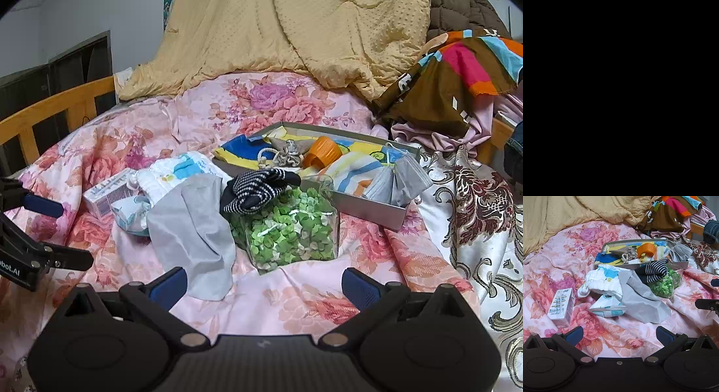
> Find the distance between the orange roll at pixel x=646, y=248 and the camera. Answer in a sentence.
The orange roll at pixel x=646, y=248 sits 391 mm from the camera.
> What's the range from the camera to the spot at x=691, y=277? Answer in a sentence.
The z-distance from the camera to the spot at x=691, y=277 is 366 mm.
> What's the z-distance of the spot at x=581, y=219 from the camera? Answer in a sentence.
The spot at x=581, y=219 has a depth from the camera of 594 mm.
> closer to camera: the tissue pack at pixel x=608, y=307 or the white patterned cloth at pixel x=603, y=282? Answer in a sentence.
Comparing the tissue pack at pixel x=608, y=307 with the white patterned cloth at pixel x=603, y=282, the nearer to the camera is the tissue pack.
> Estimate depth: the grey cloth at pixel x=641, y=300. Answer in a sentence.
The distance between the lens and the grey cloth at pixel x=641, y=300 is 255 mm.
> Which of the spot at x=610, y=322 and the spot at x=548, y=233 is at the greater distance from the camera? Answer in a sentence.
Of the spot at x=610, y=322 and the spot at x=548, y=233, the more distant from the viewpoint is the spot at x=548, y=233.
